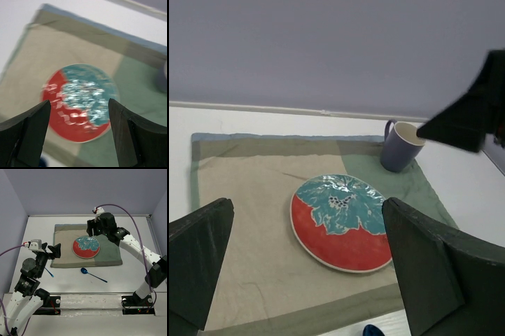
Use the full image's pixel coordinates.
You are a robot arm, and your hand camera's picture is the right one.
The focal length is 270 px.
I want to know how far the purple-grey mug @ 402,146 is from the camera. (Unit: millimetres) ~602 mm
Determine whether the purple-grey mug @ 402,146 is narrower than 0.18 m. yes
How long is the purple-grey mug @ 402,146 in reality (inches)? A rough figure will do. ~5 in
